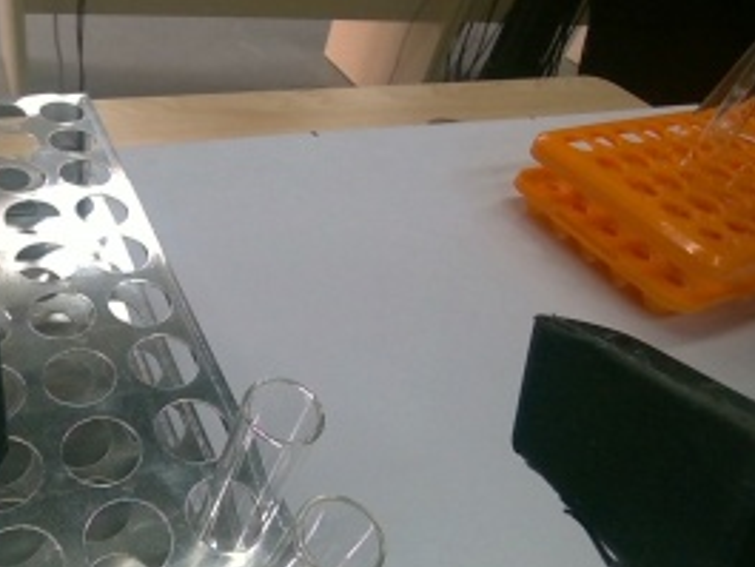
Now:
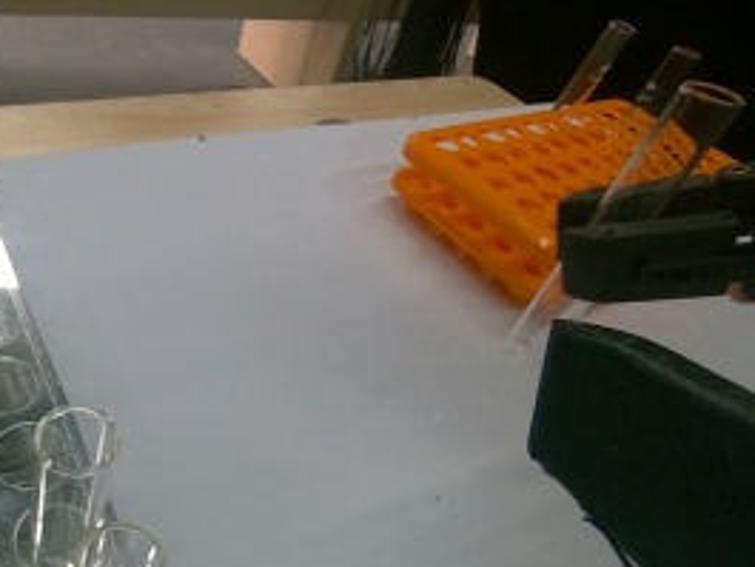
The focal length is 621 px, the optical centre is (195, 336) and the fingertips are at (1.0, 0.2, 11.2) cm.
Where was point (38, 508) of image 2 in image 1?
[221, 481]
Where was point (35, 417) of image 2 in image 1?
[195, 394]
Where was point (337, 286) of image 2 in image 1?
[459, 287]
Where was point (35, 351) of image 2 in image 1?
[191, 331]
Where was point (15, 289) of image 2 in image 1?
[165, 268]
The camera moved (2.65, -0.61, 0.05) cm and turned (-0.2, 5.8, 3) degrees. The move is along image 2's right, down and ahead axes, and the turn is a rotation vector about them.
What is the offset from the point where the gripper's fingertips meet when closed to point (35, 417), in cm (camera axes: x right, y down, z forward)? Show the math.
Match in image 1: (195, 394)
Lens distortion: small
With the camera's turn undone = (195, 394) rotated by (0.2, -5.8, -3) degrees = (135, 394)
Parallax in x = 135 − 35 = 100 px
Pixels from centre = 135 − 195 = -60 px
Depth = (focal length × move right − pixels from centre × move ahead) / parallax = (621 × 2.65 − (-60) × 0.05) / 100 = (1645.65 − (-3)) / 100 = 1648.65 / 100 = 16.5 cm
Right of the camera = (x − centre x) × depth / focal length = (35 − 195) × 16.5 / 621 = -4.3 cm
Down from the camera = (y − centre y) × depth / focal length = (417 − 336) × 16.5 / 621 = 2.2 cm
Offset = (right, down, depth) − fingertips = (-4.3, 2.2, 16.5) − (1.0, 0.2, 11.2) = (-5.3, 2.0, 5.3) cm
Between the fingers? no
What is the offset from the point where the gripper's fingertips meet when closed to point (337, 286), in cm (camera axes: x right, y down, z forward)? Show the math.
Match in image 1: (459, 287)
Lens distortion: small
With the camera's turn undone = (459, 287) rotated by (0.2, -5.8, -3) degrees = (385, 275)
Parallax in x = 385 − 337 = 48 px
Pixels from centre = 385 − 195 = 190 px
Depth = (focal length × move right − pixels from centre × move ahead) / parallax = (621 × 2.65 − 190 × 0.05) / 48 = (1645.65 − 9.5) / 48 = 1636.15 / 48 = 34.1 cm
Right of the camera = (x − centre x) × depth / focal length = (337 − 195) × 34.1 / 621 = 7.8 cm
Down from the camera = (y − centre y) × depth / focal length = (286 − 336) × 34.1 / 621 = -2.7 cm
Offset = (right, down, depth) − fingertips = (7.8, -2.7, 34.1) − (1.0, 0.2, 11.2) = (6.8, -2.9, 22.9) cm
Between the fingers? no
